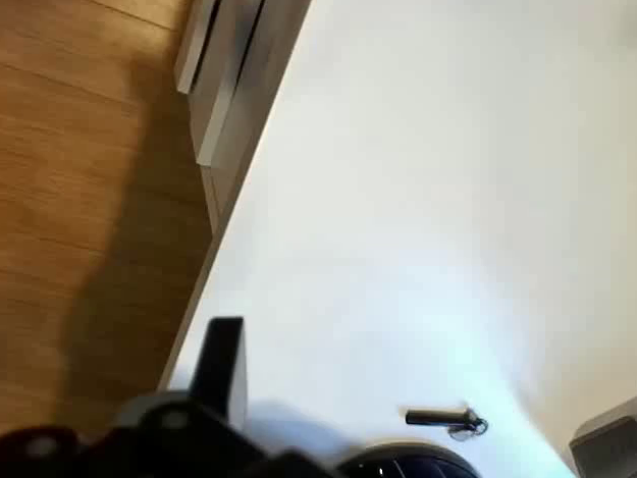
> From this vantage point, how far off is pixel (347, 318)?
Depth: 623 millimetres.
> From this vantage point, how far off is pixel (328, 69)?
Depth: 528 millimetres.
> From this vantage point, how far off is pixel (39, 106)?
Depth: 1255 millimetres.
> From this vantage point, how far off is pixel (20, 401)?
Depth: 1505 millimetres.
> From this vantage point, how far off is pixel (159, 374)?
Depth: 1542 millimetres.
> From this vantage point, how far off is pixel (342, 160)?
Depth: 560 millimetres.
